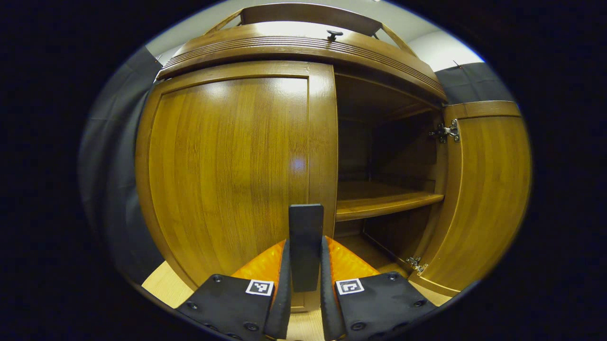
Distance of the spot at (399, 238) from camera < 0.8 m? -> yes
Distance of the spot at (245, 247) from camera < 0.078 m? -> no
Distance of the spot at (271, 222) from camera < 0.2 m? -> yes
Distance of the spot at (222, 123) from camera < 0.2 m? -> yes
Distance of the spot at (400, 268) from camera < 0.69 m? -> yes
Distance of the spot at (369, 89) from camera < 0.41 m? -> yes
